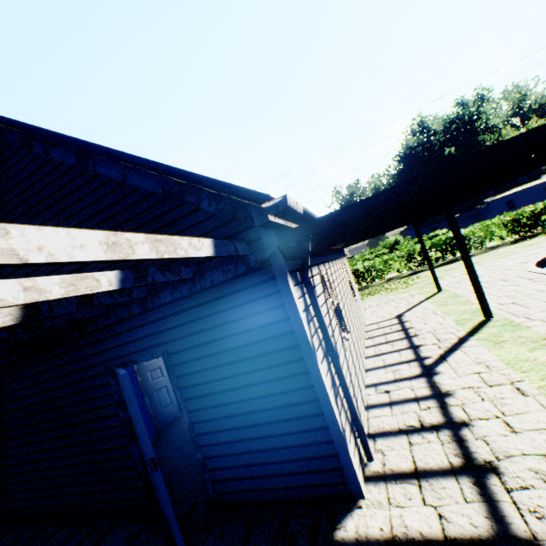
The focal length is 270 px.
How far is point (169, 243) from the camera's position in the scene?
75.5 inches

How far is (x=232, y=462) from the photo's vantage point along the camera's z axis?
3.62 m

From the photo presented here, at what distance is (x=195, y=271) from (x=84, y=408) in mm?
3195

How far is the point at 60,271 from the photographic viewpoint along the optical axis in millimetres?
4367

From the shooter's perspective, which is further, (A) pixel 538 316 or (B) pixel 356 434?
(A) pixel 538 316

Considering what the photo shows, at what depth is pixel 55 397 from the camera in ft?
15.2

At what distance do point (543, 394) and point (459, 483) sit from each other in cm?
197

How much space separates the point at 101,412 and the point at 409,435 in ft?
15.3

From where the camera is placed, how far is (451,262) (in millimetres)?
17984

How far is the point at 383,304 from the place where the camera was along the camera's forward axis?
500 inches

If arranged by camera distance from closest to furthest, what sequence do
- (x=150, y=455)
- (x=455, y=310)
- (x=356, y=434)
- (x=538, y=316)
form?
(x=150, y=455)
(x=356, y=434)
(x=538, y=316)
(x=455, y=310)

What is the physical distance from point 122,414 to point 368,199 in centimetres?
464

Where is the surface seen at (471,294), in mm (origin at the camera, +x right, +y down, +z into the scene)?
(6772, 743, 9320)

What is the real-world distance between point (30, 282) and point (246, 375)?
2419mm

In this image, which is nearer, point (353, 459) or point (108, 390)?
point (353, 459)

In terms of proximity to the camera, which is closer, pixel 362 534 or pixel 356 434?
pixel 362 534

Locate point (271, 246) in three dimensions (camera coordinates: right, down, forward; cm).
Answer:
(-1, -31, 319)

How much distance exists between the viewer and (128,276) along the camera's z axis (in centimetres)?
250

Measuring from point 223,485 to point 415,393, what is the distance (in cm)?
340

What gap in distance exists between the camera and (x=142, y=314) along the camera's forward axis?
3900 millimetres

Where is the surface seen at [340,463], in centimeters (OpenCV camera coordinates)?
(78, 220, 315)

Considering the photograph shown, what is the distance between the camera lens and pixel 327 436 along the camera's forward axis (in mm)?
3174

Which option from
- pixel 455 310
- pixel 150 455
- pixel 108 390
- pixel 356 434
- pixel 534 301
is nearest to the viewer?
pixel 150 455
